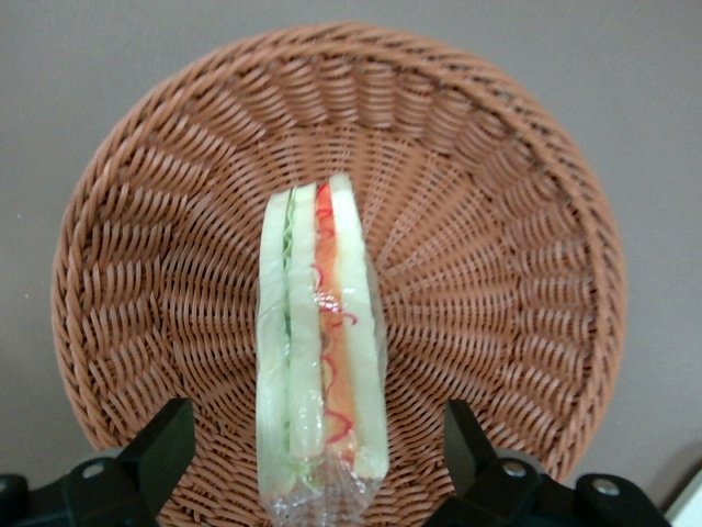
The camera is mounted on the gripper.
You're looking through the wrist camera. How would you move to aim straight at the basket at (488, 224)?
A. left 92mm, down 63mm
B. left 92mm, up 63mm
C. right 92mm, up 63mm
D. right 92mm, down 63mm
Answer:
C
Is the gripper going to be short of the basket even after moving 52mm in the direction it points?
A. Yes
B. No
Answer:
A
